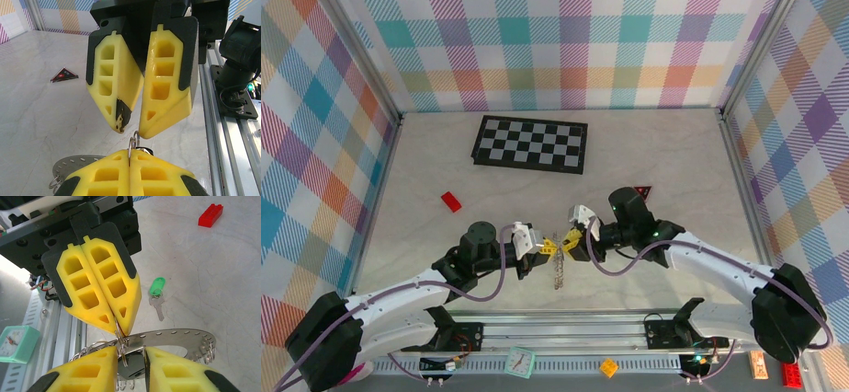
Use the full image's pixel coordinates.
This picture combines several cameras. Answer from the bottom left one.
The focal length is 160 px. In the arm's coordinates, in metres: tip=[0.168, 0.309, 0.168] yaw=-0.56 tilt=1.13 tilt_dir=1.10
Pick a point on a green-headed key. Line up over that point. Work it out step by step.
Green-headed key: at (157, 287)
Where the gripper would land: (135, 361)
Gap right in the image ≈ 0.024 m
Gap up in the image ≈ 0.172 m
Image right, in the arm's axes = (cos(yaw), sin(yaw)) = (cos(-0.56), sin(-0.56)) = (0.847, -0.531)
Image up, in the arm's axes = (-sin(yaw), cos(yaw)) = (0.531, 0.847)
Move = gap right · image right + gap up · image up = 0.024 · (0.847, -0.531) + 0.172 · (0.531, 0.847) = (0.112, 0.133) m
Goal = tip + move = (0.168, 0.309) + (0.112, 0.133) = (0.280, 0.442) m
Distance to move = √(0.112² + 0.133²) = 0.174 m
Lined up to begin with (within 0.02 m)? 0.174 ≥ 0.02, so no
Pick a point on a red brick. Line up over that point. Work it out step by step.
Red brick: at (212, 215)
Where the gripper would land: (135, 361)
Gap right in the image ≈ 0.173 m
Gap up in the image ≈ 0.348 m
Image right, in the arm's axes = (cos(yaw), sin(yaw)) = (cos(-0.56), sin(-0.56)) = (0.847, -0.531)
Image up, in the arm's axes = (-sin(yaw), cos(yaw)) = (0.531, 0.847)
Move = gap right · image right + gap up · image up = 0.173 · (0.847, -0.531) + 0.348 · (0.531, 0.847) = (0.331, 0.203) m
Goal = tip + move = (0.168, 0.309) + (0.331, 0.203) = (0.499, 0.512) m
Distance to move = √(0.331² + 0.203²) = 0.388 m
Lined up to begin with (within 0.02 m)? 0.388 ≥ 0.02, so no
